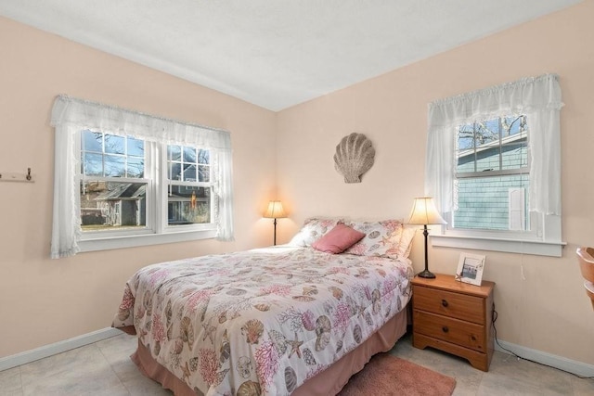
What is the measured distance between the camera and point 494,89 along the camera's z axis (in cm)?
231

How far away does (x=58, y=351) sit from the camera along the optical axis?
2.31 metres

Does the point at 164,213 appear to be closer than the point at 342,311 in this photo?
No

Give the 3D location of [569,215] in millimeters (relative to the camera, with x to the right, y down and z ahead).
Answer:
(1984, 128, 2027)

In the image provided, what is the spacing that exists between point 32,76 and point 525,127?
402cm

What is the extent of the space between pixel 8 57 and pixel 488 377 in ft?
13.9

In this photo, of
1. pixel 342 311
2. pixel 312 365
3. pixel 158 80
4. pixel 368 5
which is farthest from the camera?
pixel 158 80

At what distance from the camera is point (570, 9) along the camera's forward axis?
6.69ft

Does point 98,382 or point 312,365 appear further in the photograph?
point 98,382

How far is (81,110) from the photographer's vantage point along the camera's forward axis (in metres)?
2.42

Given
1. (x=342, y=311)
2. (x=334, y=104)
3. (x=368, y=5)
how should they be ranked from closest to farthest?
(x=342, y=311)
(x=368, y=5)
(x=334, y=104)

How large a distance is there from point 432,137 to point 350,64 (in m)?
1.11

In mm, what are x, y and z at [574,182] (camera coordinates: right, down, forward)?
(2002, -114, 2012)

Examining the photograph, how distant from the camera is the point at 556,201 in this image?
2027 mm

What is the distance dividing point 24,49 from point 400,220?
3.60 m

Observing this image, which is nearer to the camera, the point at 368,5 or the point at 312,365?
the point at 312,365

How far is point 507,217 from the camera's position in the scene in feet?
7.66

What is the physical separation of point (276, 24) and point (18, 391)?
10.4 ft

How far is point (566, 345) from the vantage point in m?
2.02

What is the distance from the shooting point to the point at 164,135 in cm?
294

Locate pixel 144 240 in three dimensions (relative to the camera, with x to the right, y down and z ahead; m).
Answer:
(-1.55, 0.43, 2.83)

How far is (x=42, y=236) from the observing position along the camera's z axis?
226cm

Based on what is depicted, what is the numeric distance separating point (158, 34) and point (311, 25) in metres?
1.29
